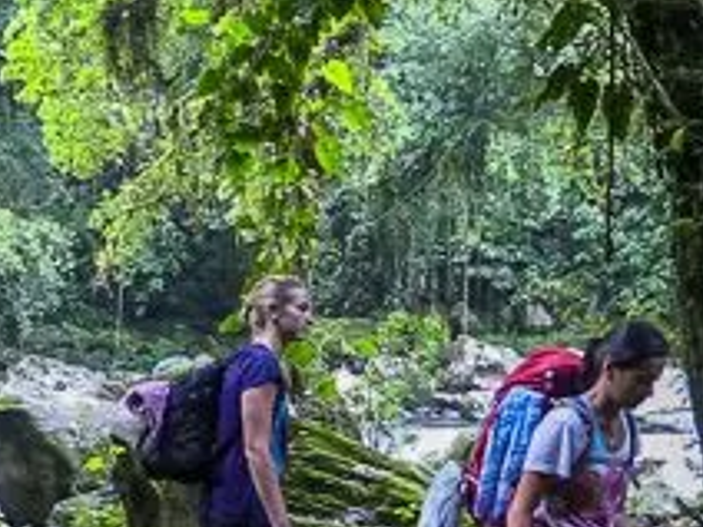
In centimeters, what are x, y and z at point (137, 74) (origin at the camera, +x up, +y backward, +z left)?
(172, -1432, 194)

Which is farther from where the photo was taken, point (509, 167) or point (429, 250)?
point (429, 250)

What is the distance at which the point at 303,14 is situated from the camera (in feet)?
18.1

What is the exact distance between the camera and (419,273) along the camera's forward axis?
3261cm

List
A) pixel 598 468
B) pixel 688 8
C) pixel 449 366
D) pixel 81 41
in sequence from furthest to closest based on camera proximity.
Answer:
1. pixel 449 366
2. pixel 81 41
3. pixel 688 8
4. pixel 598 468

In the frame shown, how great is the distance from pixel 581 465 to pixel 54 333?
99.6ft

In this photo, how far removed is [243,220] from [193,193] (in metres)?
4.07

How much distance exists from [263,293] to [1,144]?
27.4m

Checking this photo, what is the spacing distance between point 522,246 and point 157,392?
2883cm

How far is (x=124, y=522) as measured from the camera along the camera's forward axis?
12.4 meters

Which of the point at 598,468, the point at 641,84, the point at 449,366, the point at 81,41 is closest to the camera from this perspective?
the point at 598,468

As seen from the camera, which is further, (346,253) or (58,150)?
(346,253)

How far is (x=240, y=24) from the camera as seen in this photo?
5458mm

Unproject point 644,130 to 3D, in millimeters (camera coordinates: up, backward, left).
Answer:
(623, -7771, -1382)

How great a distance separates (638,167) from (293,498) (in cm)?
463

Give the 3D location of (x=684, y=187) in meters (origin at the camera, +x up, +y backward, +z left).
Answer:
(0.32, -7.02, -1.42)

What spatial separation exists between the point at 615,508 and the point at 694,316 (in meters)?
2.24

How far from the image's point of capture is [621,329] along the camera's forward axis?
499 centimetres

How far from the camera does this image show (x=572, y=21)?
15.7 feet

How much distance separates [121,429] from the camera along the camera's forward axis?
52.6ft

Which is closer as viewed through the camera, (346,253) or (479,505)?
(479,505)

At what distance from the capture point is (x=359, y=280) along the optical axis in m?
32.3

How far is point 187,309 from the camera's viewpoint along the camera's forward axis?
37.1 m
